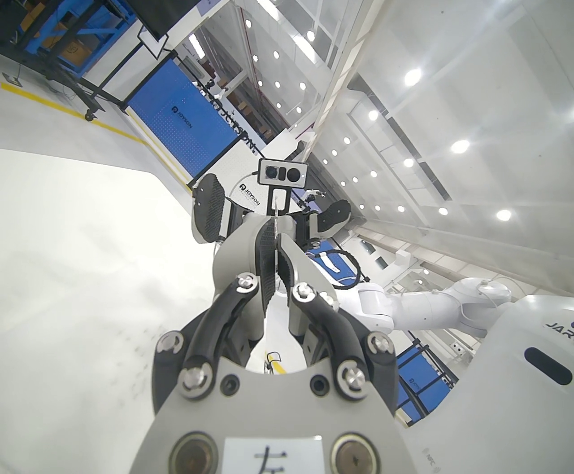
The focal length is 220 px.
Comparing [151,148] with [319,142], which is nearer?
[151,148]

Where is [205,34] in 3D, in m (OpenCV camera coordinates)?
(-1.714, -4.727, 4.724)

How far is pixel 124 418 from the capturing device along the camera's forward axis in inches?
8.07

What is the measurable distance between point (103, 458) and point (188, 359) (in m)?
0.233

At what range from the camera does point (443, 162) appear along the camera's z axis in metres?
3.502

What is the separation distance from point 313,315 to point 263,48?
613.5cm

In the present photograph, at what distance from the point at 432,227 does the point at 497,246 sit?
1356 mm

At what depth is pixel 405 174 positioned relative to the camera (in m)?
4.442

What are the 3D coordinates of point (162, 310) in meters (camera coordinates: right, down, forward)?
(-0.192, 0.121, 0.347)

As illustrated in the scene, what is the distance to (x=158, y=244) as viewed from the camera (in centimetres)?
45.9

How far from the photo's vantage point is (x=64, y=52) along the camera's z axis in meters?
1.759

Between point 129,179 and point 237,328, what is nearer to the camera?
point 237,328

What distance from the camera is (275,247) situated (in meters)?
0.124

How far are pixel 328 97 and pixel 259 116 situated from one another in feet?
8.165

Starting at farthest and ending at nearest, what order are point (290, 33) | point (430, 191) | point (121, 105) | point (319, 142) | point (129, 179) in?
point (319, 142), point (430, 191), point (290, 33), point (121, 105), point (129, 179)

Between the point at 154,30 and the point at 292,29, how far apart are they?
281.6cm

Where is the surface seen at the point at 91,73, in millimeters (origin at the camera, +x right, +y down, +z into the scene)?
(-2058, -1790, 2144)

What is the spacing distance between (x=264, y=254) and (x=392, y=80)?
423.4cm

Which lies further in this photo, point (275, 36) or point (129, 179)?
point (275, 36)

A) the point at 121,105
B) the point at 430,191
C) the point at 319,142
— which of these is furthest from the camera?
the point at 319,142

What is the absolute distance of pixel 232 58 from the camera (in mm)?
5294

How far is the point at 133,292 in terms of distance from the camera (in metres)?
0.323

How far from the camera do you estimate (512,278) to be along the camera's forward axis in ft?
12.181
